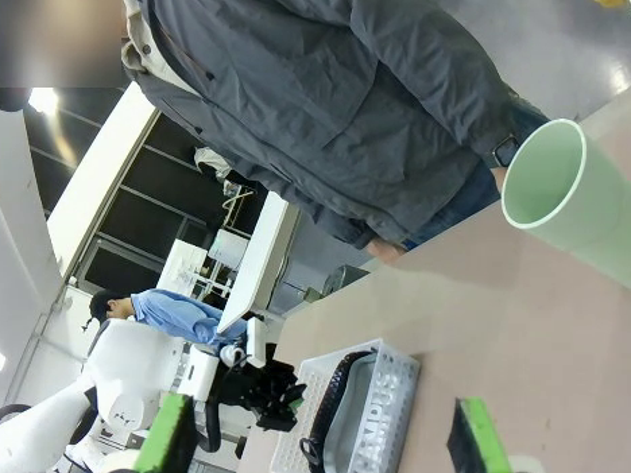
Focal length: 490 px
> Which is farther out, the cup near (591, 204) or the surface at (366, 120)?
surface at (366, 120)
> farther from camera: the surface at (325, 28) or the surface at (367, 171)?
surface at (367, 171)
> Say the depth of the surface at (440, 338). (in centimetres) Just the number.
74.0
